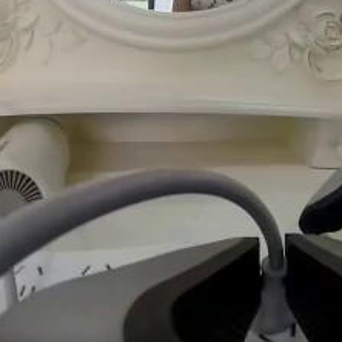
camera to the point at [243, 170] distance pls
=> 28.8 cm.
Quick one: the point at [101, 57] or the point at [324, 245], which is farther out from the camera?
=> The point at [101, 57].
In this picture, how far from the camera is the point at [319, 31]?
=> 25.8 cm.
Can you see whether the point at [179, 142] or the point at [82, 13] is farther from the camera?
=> The point at [179, 142].
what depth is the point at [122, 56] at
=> 31.3 cm.
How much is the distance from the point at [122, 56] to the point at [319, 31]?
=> 29.9 cm.
